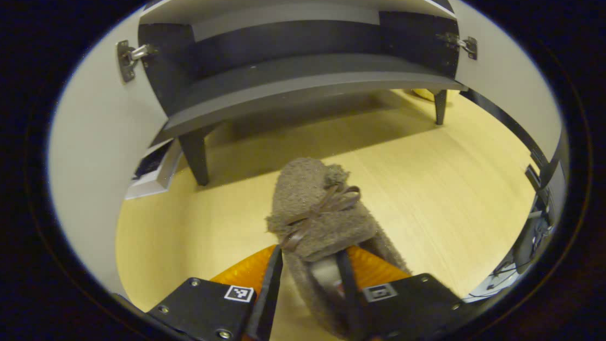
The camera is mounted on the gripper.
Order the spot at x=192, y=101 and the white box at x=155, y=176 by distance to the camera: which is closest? the spot at x=192, y=101
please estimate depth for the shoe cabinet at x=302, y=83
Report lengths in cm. 14.9 centimeters
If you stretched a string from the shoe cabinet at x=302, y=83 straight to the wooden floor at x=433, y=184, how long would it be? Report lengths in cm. 21.2 centimeters
